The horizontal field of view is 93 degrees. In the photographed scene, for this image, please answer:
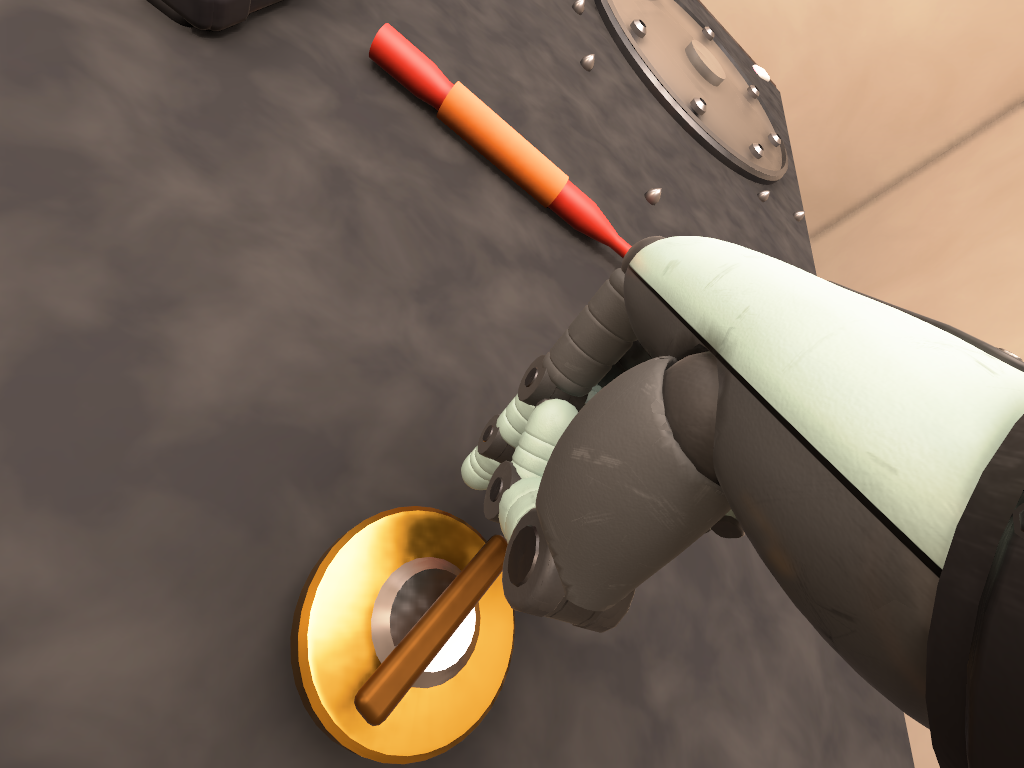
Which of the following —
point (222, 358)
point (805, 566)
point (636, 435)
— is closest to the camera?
point (805, 566)

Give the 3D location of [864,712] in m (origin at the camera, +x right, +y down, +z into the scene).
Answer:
(0.214, 0.199, 0.294)

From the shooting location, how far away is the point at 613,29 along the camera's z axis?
57.2cm

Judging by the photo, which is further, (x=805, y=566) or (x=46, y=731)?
(x=46, y=731)

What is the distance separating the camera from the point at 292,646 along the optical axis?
0.138m

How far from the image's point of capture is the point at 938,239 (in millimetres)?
1431

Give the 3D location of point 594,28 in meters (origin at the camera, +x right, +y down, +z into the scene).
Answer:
(0.095, -0.409, 0.558)

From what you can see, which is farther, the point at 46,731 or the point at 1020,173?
the point at 1020,173

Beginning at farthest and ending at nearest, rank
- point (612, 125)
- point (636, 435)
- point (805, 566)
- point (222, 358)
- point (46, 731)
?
point (612, 125) > point (222, 358) > point (46, 731) > point (636, 435) > point (805, 566)

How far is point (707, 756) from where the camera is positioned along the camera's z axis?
0.218 metres

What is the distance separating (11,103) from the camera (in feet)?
0.571

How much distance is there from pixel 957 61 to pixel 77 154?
2.128 meters

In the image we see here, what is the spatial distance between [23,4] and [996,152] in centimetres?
211.6

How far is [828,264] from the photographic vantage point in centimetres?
175.9

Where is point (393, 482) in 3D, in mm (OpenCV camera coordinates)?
(-47, 39, 192)

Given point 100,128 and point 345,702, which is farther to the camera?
point 100,128

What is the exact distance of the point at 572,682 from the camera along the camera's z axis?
0.649 ft

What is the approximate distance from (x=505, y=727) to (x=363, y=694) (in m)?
0.082

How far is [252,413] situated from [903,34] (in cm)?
204.8

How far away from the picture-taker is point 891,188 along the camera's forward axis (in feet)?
5.621

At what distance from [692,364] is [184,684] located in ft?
0.517

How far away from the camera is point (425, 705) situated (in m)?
0.141

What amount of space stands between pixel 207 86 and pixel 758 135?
731 mm
